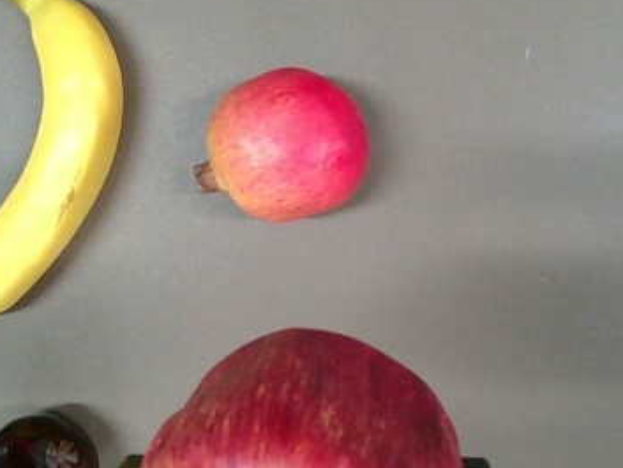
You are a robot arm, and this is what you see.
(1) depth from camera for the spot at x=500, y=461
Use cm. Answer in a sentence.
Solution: The spot at x=500, y=461 has a depth from the camera of 39.0 centimetres.
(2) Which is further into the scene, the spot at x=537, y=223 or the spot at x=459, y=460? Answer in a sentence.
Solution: Of the pair the spot at x=537, y=223 and the spot at x=459, y=460, the one farther out is the spot at x=537, y=223.
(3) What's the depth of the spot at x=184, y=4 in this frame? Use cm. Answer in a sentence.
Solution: From where the picture was taken, the spot at x=184, y=4 is about 38.0 centimetres away.
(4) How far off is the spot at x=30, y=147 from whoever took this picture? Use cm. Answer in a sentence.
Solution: Measured from the camera, the spot at x=30, y=147 is 39.6 centimetres away.
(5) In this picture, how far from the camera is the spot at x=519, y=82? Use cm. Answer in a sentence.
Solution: The spot at x=519, y=82 appears at a camera distance of 36.7 centimetres.
